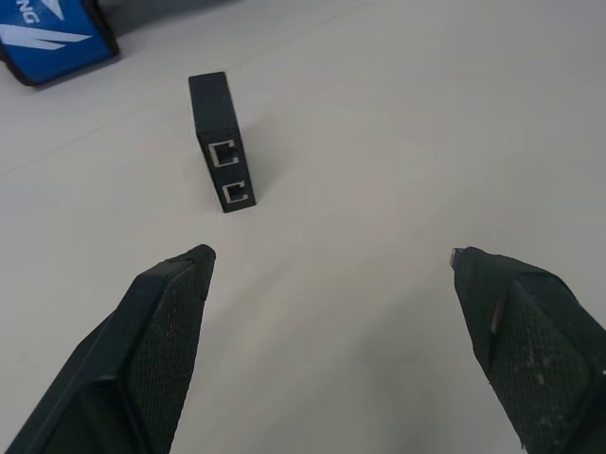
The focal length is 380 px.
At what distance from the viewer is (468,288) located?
91 mm

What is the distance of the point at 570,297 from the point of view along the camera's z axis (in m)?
0.066

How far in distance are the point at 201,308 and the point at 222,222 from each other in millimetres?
100

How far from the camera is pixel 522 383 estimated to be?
0.227 feet

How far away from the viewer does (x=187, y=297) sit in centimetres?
8.2

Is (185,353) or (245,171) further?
(245,171)

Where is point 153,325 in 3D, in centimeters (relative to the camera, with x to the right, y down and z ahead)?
(-2.6, 1.7, 6.5)

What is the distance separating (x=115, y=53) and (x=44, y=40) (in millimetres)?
45

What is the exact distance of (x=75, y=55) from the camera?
0.270 meters

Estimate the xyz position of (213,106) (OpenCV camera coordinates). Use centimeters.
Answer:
(-4.1, -5.6, 17.1)

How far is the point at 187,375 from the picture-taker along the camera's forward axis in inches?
3.17

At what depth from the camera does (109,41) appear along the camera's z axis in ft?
0.911

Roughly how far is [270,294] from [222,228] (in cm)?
5.1

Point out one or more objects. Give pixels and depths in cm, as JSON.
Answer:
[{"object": "box", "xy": [223, 142], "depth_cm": 16.6}]

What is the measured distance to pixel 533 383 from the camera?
0.218ft

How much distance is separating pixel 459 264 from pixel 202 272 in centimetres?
6.5

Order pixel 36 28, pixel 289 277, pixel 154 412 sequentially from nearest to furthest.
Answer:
pixel 154 412, pixel 289 277, pixel 36 28
